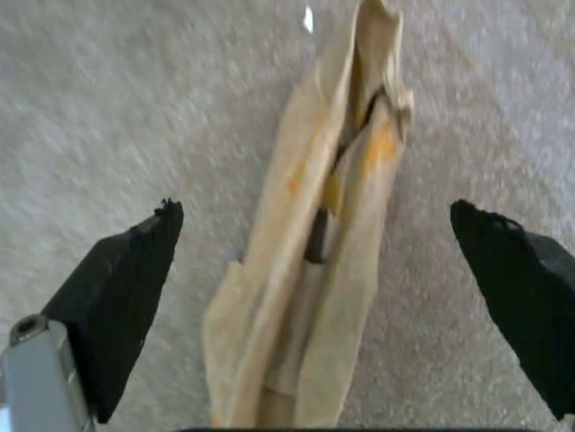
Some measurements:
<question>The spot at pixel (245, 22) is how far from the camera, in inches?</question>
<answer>About 8.5 inches.</answer>
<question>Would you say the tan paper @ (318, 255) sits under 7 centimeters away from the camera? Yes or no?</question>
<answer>No</answer>
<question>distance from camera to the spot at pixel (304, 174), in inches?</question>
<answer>It's 6.5 inches away.</answer>
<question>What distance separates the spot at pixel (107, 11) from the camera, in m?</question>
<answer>Somewhere near 0.213 meters.</answer>
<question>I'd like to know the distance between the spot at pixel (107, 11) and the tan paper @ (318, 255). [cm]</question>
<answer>Just about 17.9 centimeters.</answer>
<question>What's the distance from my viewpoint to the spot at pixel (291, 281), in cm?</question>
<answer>15.9 centimeters or so.</answer>
